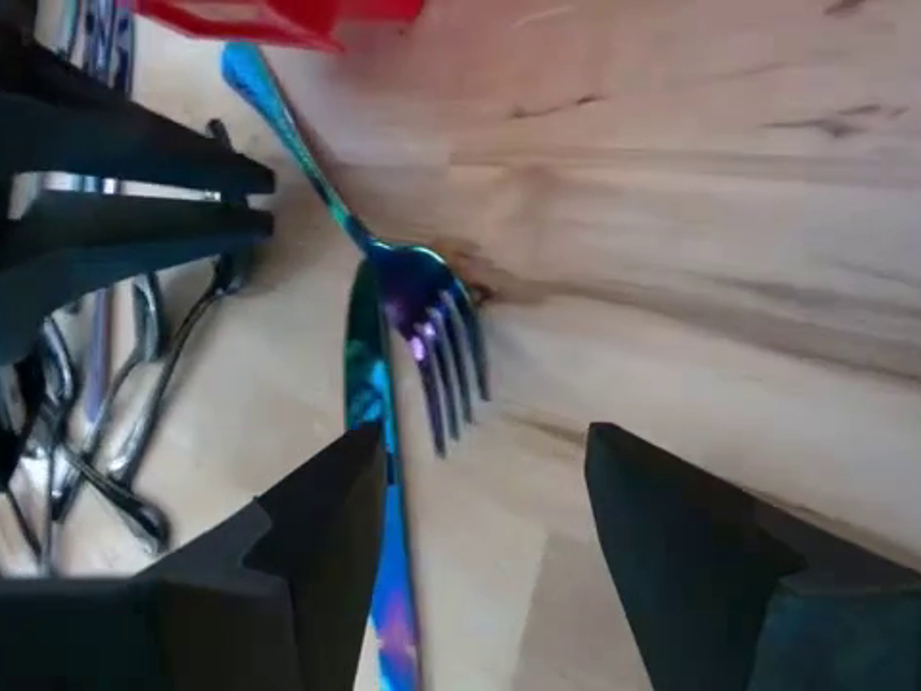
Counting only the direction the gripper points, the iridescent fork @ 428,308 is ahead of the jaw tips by 6.8 cm.
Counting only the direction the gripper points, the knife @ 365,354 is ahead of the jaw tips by 8.0 cm.
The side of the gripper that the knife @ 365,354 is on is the left.
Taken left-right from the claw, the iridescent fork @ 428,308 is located 1.2 cm left.
